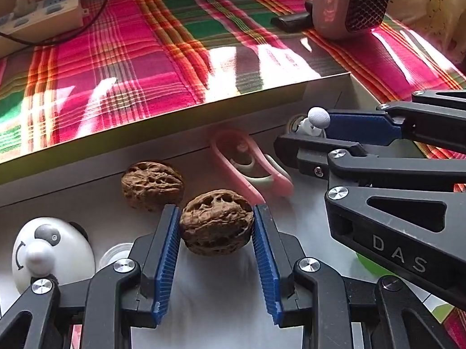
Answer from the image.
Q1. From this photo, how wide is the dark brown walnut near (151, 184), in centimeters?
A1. It's about 3cm across.

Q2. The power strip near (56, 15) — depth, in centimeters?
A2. Around 24cm.

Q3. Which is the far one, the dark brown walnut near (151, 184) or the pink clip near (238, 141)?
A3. Probably the pink clip.

